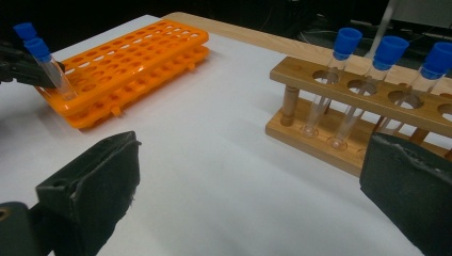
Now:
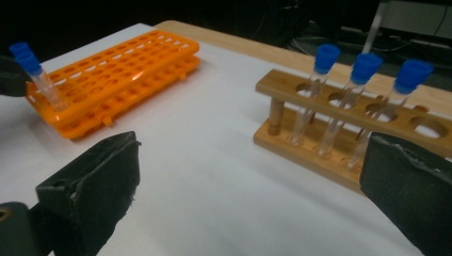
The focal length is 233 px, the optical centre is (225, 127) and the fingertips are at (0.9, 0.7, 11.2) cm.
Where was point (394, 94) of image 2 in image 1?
[422, 79]
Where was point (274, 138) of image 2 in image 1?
[287, 128]
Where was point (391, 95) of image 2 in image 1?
[418, 81]
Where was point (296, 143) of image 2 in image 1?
[311, 134]
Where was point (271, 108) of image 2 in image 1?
[285, 96]
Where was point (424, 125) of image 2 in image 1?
out of view
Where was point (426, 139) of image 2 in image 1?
out of view
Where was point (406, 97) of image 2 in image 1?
[434, 83]
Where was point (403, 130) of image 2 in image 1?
[430, 117]
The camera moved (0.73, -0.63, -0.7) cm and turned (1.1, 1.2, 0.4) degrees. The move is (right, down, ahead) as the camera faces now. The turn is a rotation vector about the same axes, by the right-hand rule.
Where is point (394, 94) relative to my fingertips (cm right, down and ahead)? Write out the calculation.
Match in image 1: (422, 79)
Lens distortion: small
Corrected for the turn = (422, 79) rotated by (-1.1, -1.2, -0.4) degrees = (413, 83)
Disparity in x = 413 - 394 = 19 px
Pixels from centre = 413 - 225 = 188 px
Depth = (focal length * move right - pixels from centre * move ahead) / disparity = (233 * 0.73 - 188 * (-0.7)) / 19 = (170.09 - (-131.6)) / 19 = 301.69 / 19 = 15.9 cm
Right of the camera: about 11.7 cm
Down from the camera: about -2.3 cm
From the fingertips = (right, down, depth) - fingertips = (11.7, -2.3, 15.9) - (0.9, 0.7, 11.2) = (10.8, -3.0, 4.7) cm
Between the fingers? no
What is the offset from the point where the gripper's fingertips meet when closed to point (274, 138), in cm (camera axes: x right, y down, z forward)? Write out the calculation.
Match in image 1: (287, 128)
Lens distortion: small
Corrected for the turn = (287, 128) rotated by (-1.1, -1.2, -0.4) degrees = (282, 132)
Disparity in x = 282 - 274 = 8 px, too small to triangulate
Estimated depth: about 26.4 cm
Right of the camera = (x - centre x) * depth / focal length = (274 - 225) * 26.4 / 233 = 5.6 cm
Down from the camera = (y - centre y) * depth / focal length = (138 - 127) * 26.4 / 233 = 1.2 cm
From the fingertips = (right, down, depth) - fingertips = (5.6, 1.2, 26.4) - (0.9, 0.7, 11.2) = (4.7, 0.5, 15.2) cm
Between the fingers? no
